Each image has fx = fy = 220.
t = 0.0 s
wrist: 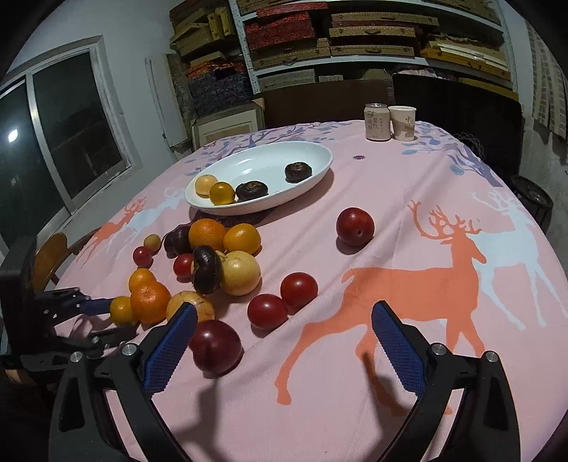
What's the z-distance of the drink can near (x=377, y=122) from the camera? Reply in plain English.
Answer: From where the picture was taken, the drink can near (x=377, y=122) is about 42.6 cm away.
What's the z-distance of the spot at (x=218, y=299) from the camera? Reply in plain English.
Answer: Relative to the camera, the spot at (x=218, y=299) sits at a depth of 19.8 cm.
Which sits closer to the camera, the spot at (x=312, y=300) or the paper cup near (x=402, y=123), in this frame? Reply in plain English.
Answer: Depth-wise, of the spot at (x=312, y=300) and the paper cup near (x=402, y=123), the nearer is the spot at (x=312, y=300).
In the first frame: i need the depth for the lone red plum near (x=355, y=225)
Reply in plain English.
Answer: The distance from the camera to the lone red plum near (x=355, y=225) is 19.9 cm.
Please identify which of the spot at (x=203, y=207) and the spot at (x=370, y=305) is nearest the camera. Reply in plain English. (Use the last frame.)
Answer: Looking at the spot at (x=203, y=207) and the spot at (x=370, y=305), what sits nearer the lens is the spot at (x=370, y=305).
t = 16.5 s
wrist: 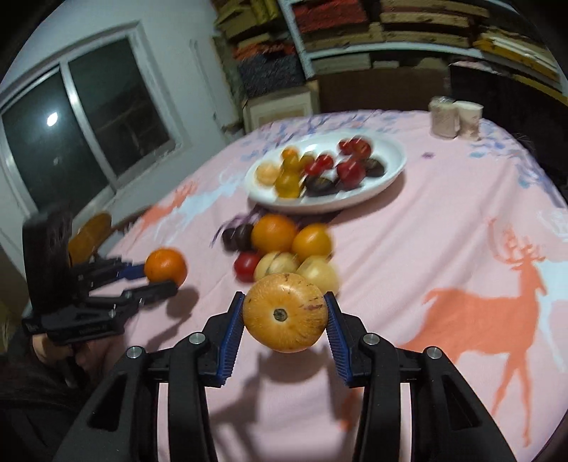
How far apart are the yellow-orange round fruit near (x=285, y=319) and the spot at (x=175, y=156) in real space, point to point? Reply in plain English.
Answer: Taking depth into account, the yellow-orange round fruit near (x=285, y=319) and the spot at (x=175, y=156) are 152.5 cm apart.
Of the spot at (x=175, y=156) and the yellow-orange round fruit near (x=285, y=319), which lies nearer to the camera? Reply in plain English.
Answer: Weighing the spot at (x=175, y=156) against the yellow-orange round fruit near (x=285, y=319) for camera distance, the nearer is the yellow-orange round fruit near (x=285, y=319).
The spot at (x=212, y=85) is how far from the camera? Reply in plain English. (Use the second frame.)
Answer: Relative to the camera, the spot at (x=212, y=85) sits at a depth of 128.3 cm.
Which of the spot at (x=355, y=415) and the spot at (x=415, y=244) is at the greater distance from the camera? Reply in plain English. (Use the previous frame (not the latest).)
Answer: When the spot at (x=355, y=415) and the spot at (x=415, y=244) are compared by camera distance, the farther is the spot at (x=415, y=244).
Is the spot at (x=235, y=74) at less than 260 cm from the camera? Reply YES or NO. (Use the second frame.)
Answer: YES
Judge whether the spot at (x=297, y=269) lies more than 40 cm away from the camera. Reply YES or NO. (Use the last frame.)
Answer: NO
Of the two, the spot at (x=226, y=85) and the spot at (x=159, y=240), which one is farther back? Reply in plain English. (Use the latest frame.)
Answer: Comparing the spot at (x=159, y=240) and the spot at (x=226, y=85), the more distant object is the spot at (x=226, y=85).
